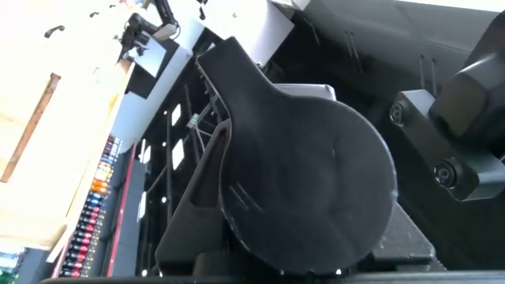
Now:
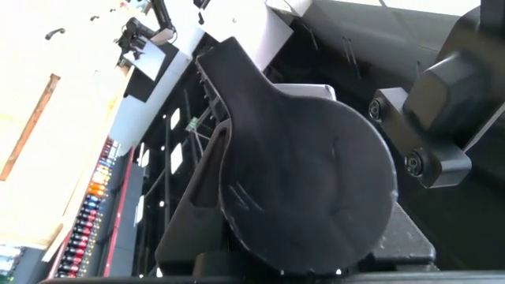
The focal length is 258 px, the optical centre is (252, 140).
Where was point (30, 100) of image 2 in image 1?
[30, 101]
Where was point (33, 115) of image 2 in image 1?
[34, 116]
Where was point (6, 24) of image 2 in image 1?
[3, 22]
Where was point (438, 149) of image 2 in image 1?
[473, 159]
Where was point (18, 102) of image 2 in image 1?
[18, 103]
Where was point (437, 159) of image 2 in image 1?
[473, 171]
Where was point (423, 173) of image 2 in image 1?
[456, 185]
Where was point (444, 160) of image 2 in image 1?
[482, 172]
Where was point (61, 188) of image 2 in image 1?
[63, 188]
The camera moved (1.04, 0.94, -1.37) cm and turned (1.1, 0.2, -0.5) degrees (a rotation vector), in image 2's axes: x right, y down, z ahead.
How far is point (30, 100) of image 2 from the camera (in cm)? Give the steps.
Same point in image 1: (30, 101)
Lens distortion: small
Without the rotation = (30, 101) rotated by (-1.1, -0.2, 0.5) degrees = (29, 104)
Parallax in y = 104 − 100 = 4 px, too small to triangulate
Depth by eye ≈ 55.4 cm
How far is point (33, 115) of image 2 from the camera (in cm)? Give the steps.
Same point in image 1: (34, 116)
Lens distortion: small
Without the rotation = (34, 116) rotated by (-1.1, -0.2, 0.5) degrees = (33, 119)
Parallax in y = 119 − 115 = 4 px, too small to triangulate
Depth by eye ≈ 56.8 cm
